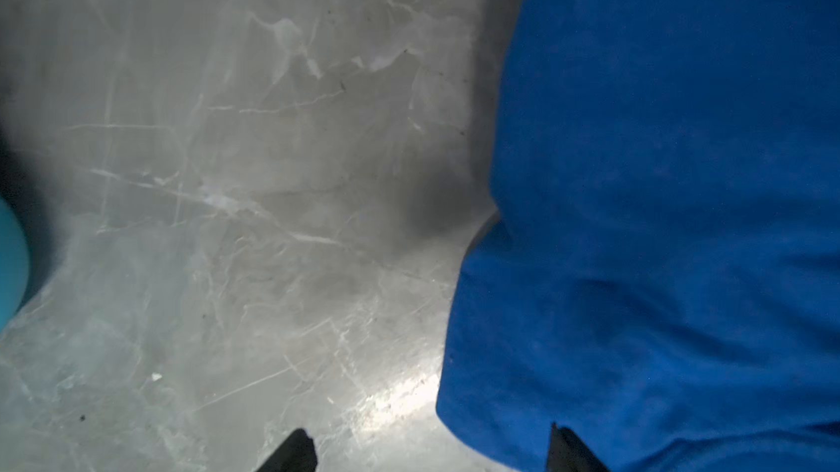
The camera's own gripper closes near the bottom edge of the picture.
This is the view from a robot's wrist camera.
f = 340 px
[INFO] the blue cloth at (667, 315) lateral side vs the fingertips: right
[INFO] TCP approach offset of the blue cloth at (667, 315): 36mm
